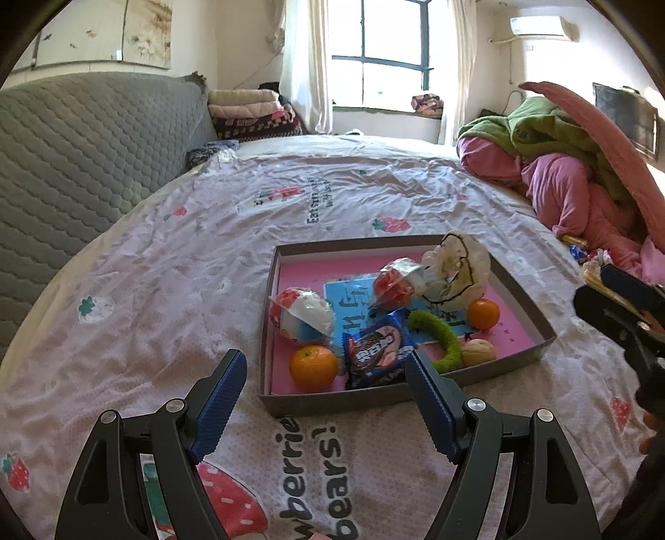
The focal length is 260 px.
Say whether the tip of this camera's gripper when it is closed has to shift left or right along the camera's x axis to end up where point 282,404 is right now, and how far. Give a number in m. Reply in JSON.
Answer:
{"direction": "left", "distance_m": 0.035}

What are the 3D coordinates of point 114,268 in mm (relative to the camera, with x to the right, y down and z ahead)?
(-388, -31, 344)

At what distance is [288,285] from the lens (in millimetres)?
327

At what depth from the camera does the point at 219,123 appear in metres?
1.423

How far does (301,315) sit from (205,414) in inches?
6.12

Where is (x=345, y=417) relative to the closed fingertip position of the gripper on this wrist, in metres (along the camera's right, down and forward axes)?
(0.014, 0.074, 0.061)

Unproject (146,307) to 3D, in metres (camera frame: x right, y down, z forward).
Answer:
(-0.239, 0.029, 0.276)

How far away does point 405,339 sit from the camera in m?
0.192

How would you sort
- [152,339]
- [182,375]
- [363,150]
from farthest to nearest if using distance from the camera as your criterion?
[363,150] > [152,339] > [182,375]

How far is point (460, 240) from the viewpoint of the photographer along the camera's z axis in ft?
0.942

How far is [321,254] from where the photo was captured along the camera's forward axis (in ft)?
1.189

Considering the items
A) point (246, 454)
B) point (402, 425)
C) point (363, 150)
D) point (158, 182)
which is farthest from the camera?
point (363, 150)

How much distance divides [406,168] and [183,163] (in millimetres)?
1003

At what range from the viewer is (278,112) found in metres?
1.499

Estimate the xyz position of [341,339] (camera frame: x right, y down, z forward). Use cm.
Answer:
(1.3, 5.5, 25.6)

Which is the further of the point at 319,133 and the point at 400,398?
the point at 319,133

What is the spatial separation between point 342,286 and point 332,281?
1.6 centimetres

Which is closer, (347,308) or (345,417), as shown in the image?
(345,417)

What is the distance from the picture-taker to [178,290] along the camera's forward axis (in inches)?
11.93

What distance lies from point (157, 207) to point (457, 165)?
1.008 m

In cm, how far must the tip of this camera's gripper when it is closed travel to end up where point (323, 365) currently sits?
7.5

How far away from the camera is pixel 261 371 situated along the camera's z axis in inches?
7.70

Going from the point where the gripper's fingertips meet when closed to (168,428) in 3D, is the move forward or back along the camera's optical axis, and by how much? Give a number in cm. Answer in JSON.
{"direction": "back", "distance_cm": 7.2}

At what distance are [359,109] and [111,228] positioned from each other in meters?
2.683

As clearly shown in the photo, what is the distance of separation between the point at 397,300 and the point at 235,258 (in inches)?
9.45

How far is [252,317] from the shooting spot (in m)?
0.280

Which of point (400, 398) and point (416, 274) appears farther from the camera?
point (416, 274)
